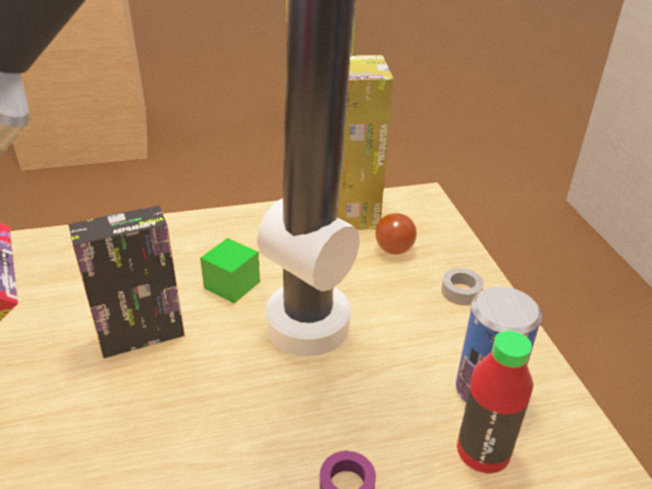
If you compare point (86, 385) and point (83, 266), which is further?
point (86, 385)

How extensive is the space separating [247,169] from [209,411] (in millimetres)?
2096

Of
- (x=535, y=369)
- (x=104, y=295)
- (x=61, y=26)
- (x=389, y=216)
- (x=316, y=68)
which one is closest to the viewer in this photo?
(x=61, y=26)

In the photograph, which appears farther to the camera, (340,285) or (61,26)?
(340,285)

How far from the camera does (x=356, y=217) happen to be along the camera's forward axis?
35.65 inches

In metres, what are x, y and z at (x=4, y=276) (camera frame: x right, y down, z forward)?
(-0.188, 0.019, 0.375)

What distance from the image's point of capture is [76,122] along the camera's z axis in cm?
257.3

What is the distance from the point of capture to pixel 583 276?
2166 millimetres

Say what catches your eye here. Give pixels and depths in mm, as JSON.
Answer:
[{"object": "bottle", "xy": [496, 404], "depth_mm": 551}, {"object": "ball", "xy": [395, 233], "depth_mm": 839}, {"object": "block", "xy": [230, 270], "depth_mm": 761}]

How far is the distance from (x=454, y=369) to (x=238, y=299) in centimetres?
27.3

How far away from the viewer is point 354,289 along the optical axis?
2.677ft

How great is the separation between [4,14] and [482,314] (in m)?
0.468

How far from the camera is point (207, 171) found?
105.04 inches

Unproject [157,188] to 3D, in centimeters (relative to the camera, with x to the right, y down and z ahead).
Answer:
(-67.1, -22.1, 255.3)

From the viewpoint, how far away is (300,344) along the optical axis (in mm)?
708

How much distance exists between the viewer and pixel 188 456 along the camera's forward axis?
616mm

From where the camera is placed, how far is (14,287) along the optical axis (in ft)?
1.231

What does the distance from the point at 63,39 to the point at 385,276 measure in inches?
79.75
